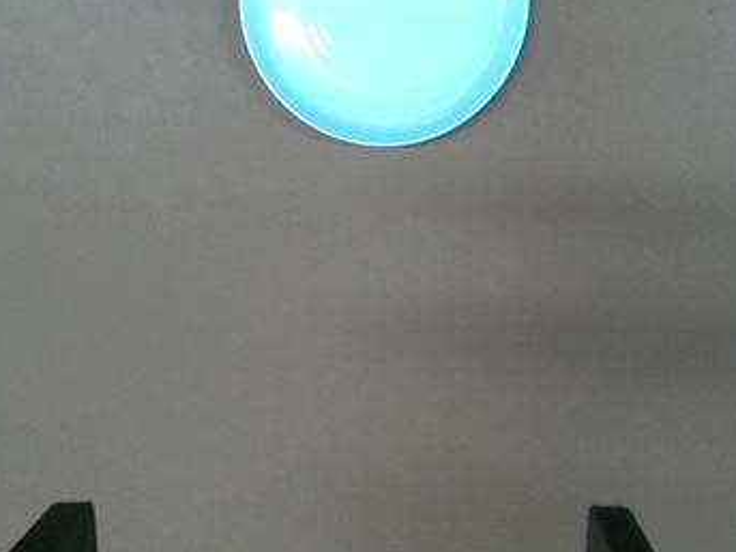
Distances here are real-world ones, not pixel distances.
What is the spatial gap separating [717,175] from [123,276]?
1.364 feet

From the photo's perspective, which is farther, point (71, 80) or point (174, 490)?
point (174, 490)

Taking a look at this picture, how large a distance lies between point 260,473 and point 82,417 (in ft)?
0.44

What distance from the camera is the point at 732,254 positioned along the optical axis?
572mm

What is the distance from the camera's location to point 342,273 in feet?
1.90

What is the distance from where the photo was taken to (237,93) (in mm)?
554

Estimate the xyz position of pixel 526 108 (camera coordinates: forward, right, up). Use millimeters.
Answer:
(553, 107, 113)

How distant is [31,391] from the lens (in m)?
0.60

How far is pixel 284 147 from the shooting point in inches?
22.10

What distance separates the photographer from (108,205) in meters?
0.57

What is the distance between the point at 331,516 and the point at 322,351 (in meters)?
0.13

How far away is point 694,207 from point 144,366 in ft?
1.31

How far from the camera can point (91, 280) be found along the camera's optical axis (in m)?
0.58

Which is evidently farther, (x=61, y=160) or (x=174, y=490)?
(x=174, y=490)

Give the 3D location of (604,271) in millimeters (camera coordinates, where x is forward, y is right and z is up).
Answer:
(576, 165, 3)

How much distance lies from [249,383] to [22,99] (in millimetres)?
247

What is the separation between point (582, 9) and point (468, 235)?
0.551 ft

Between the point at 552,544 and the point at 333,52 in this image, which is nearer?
the point at 333,52

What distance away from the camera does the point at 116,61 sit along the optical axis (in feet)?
1.81

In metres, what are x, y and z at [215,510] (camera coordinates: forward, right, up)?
(0.617, -0.111, -0.170)

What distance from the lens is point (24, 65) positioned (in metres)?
0.55
